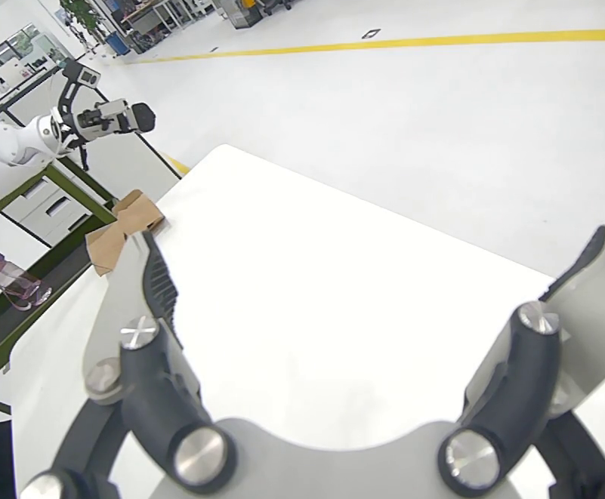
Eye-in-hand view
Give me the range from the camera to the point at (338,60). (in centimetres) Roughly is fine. 221 cm, roughly.
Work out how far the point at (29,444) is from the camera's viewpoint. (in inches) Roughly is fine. Roughly 22 in from the viewpoint.
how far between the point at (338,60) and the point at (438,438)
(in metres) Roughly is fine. 2.51 m
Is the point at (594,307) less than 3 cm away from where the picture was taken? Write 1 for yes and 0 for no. 0
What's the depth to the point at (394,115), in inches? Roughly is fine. It's roughly 63 in from the lens.
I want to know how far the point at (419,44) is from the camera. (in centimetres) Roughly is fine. Roughly 189 cm.
